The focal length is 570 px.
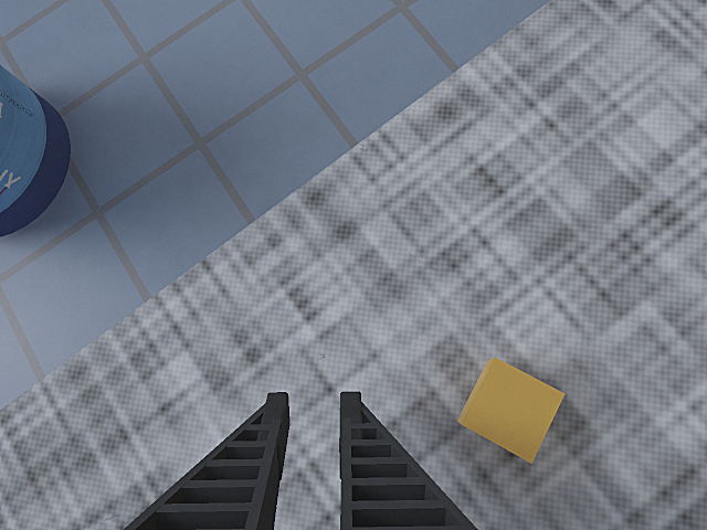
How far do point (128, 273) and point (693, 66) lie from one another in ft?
0.713

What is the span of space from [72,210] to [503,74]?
0.172 meters

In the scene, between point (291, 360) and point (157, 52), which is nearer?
point (291, 360)

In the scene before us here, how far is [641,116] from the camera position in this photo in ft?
0.659

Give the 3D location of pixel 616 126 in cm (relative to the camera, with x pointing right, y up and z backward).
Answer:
(9.3, 4.9, -20.1)

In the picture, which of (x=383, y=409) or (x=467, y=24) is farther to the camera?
(x=467, y=24)

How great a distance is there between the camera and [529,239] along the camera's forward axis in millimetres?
196

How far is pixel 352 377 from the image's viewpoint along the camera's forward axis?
0.193 m

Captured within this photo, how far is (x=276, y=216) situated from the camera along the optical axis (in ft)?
0.688

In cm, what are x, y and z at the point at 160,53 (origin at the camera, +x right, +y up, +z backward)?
(-7.9, 8.6, -23.3)

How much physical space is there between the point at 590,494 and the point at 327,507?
0.270 feet

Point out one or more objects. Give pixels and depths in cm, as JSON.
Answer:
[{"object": "block", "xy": [510, 409], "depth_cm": 16.4}]

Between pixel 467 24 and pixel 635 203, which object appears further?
pixel 467 24

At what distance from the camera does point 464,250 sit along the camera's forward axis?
0.650 ft

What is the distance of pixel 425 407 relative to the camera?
18.8cm

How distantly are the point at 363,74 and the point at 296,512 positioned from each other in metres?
0.159

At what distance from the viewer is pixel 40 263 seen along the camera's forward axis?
0.218m

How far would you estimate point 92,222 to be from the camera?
0.219 metres
